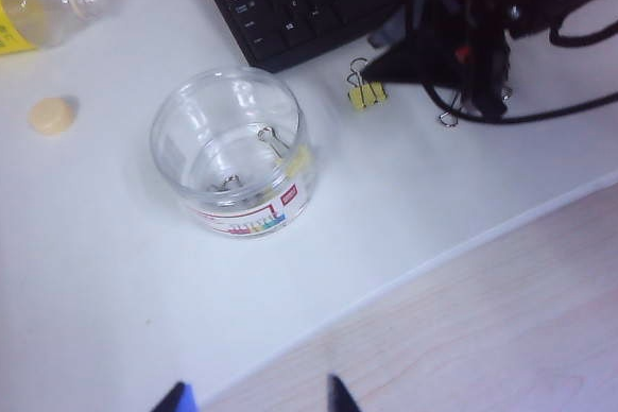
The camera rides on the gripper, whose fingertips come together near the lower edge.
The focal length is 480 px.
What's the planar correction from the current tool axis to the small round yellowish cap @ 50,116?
The in-plane displacement from the gripper axis to the small round yellowish cap @ 50,116 amounts to 0.208 m left and 0.055 m down.

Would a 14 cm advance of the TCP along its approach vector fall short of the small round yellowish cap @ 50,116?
yes

